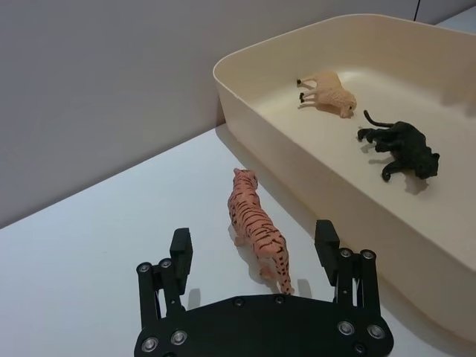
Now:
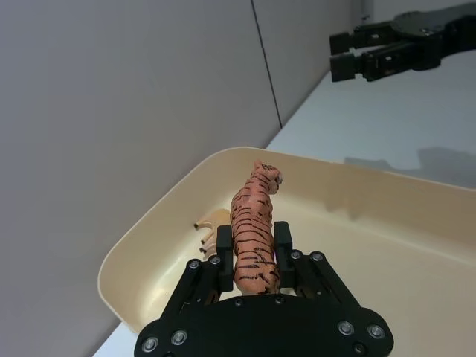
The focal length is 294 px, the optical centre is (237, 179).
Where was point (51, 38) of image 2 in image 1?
out of view
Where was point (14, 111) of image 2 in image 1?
out of view
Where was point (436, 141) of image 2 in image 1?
out of view
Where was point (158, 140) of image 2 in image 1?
out of view
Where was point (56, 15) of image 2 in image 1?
out of view
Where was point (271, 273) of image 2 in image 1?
moved
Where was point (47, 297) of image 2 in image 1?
[176, 70]
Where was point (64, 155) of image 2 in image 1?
out of view
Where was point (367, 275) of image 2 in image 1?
[469, 166]
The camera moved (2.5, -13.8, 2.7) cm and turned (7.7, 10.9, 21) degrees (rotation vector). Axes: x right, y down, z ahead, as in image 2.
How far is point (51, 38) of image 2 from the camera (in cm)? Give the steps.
In image 1: out of view, so can't triangulate
Depth by eye ≈ 21.6 cm
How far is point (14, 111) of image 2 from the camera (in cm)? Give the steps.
In image 1: out of view, so can't triangulate
Depth by eye ≈ 20.8 cm
